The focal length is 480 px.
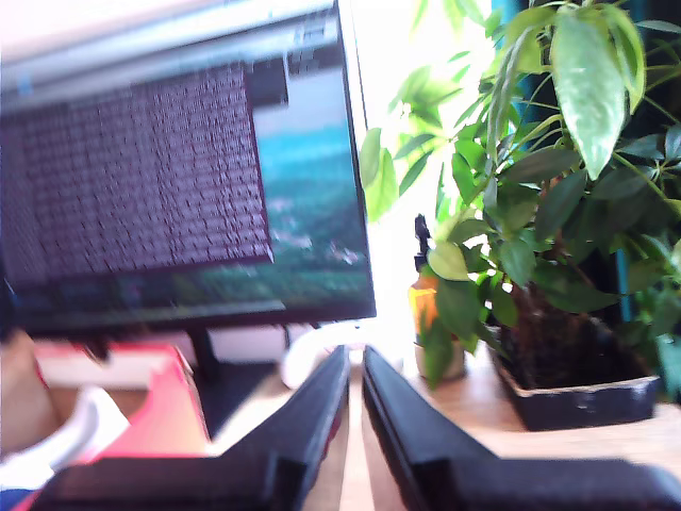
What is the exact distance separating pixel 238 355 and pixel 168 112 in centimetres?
35.7

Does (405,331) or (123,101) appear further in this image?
(405,331)

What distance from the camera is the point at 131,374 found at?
485 mm

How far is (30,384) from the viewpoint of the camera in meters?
0.528

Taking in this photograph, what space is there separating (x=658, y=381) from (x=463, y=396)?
18.0 centimetres

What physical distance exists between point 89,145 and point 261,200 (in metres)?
0.206

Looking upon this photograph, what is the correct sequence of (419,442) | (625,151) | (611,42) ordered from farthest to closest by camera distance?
(625,151) → (611,42) → (419,442)

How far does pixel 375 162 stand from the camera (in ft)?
1.480

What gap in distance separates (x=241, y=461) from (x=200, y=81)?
19.05 inches

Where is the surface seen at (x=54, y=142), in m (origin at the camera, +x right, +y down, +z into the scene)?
(-0.322, -0.125, 0.536)

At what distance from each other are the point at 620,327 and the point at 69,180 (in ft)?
2.026

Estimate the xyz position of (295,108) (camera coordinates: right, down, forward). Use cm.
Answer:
(-4.9, -14.0, 45.8)

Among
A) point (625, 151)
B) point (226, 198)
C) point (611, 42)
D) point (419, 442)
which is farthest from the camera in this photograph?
point (226, 198)

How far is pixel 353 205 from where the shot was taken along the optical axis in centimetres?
45.9

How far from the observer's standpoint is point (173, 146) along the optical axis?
0.499 metres

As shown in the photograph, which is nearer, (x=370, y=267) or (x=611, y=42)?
(x=611, y=42)

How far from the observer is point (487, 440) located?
43.9 cm

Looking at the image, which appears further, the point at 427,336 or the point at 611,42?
the point at 427,336

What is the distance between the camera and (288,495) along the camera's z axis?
0.062 metres

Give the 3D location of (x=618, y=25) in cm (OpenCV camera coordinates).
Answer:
(20.6, -17.5, 36.7)

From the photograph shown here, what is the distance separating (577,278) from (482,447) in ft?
1.339

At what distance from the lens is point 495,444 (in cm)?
43.2

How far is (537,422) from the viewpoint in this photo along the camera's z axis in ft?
1.432
